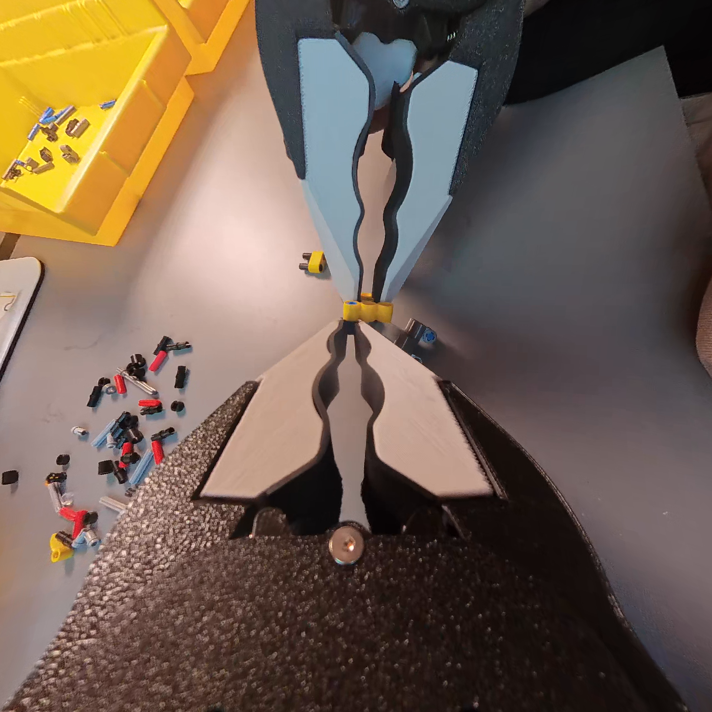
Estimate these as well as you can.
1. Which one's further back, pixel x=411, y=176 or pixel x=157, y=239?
pixel x=157, y=239
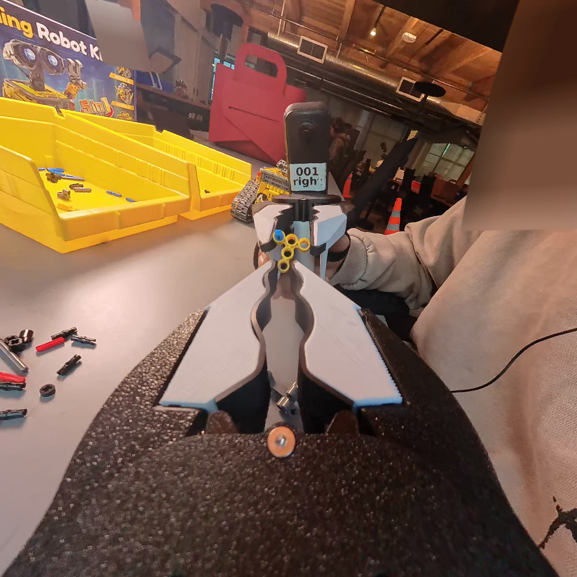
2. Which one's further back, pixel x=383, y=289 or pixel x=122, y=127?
pixel x=122, y=127
